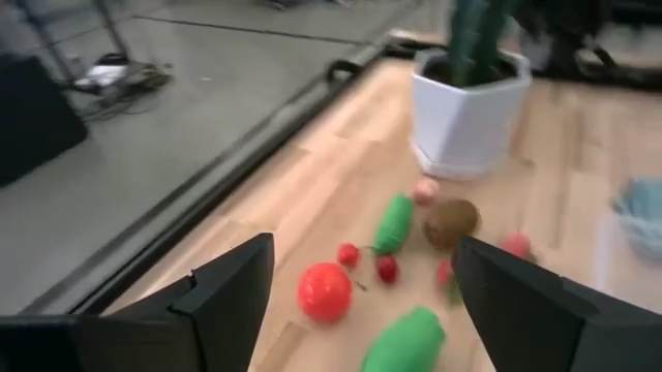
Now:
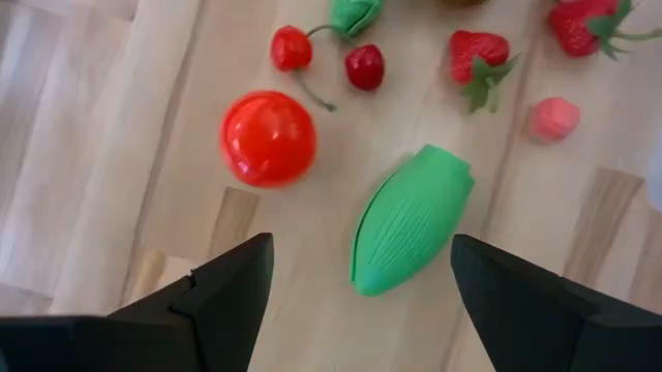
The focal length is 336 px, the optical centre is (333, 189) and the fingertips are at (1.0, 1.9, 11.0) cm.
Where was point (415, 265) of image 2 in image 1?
out of view
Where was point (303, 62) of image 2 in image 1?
[353, 261]
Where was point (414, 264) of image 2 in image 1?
out of view
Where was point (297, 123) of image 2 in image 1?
[343, 284]
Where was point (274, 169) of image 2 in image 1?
[324, 306]
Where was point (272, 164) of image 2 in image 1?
[324, 303]
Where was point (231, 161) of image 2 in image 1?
[300, 300]
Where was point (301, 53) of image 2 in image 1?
[353, 256]
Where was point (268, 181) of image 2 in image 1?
[319, 313]
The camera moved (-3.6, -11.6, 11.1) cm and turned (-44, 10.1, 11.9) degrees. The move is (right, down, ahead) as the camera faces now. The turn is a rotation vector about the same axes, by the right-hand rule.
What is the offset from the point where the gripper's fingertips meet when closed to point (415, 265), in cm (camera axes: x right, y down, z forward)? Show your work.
Match in image 1: out of view, so can't triangulate
Depth ≈ 18.3 cm
Right of the camera = (x - centre x) * depth / focal length = (415 - 333) * 18.3 / 336 = 4.5 cm
Down from the camera = (y - centre y) * depth / focal length = (265 - 189) * 18.3 / 336 = 4.1 cm
Offset = (right, down, depth) - fingertips = (4.5, 4.1, 18.3) - (1.0, 1.9, 11.0) = (3.5, 2.2, 7.3) cm
Between the fingers? no
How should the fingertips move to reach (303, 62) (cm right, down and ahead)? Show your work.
Match in image 1: (353, 261)
Lens distortion: small
With the camera's turn undone = (353, 261) rotated by (44, -10.1, -11.9) degrees = (275, -19)
Disparity in y = -19 - 62 = -81 px
Pixels from centre = -19 - 189 = -208 px
Depth = (focal length * move down - pixels from centre * move ahead) / disparity = (336 * (-11.6) - (-208) * 11.1) / (-81) = (-3897.6 - (-2308.8)) / (-81) = -1588.8 / (-81) = 19.6 cm
Right of the camera = (x - centre x) * depth / focal length = (303 - 333) * 19.6 / 336 = -1.8 cm
Down from the camera = (y - centre y) * depth / focal length = (62 - 189) * 19.6 / 336 = -7.4 cm
Offset = (right, down, depth) - fingertips = (-1.8, -7.4, 19.6) - (1.0, 1.9, 11.0) = (-2.8, -9.3, 8.6) cm
Between the fingers? no
